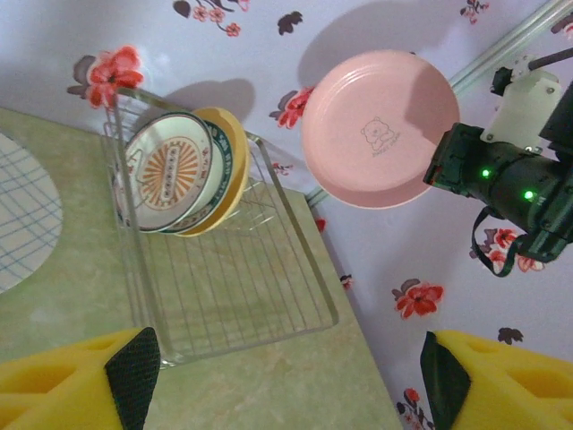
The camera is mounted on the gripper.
[INFO] approach-axis distance from fingertips to the checked plate near [22, 215] (centimeters): 28.3
[INFO] the orange-yellow plate near [236, 168] along-axis offset from the fingertips (centimeters): 38.0
[INFO] the checked plate near [22, 215] left-right offset from the fingertips (centimeters; positive means right): -31.7
[INFO] L/R offset from the gripper to the orange-yellow plate near [236, 168] (centimeters; positive means right): -7.6
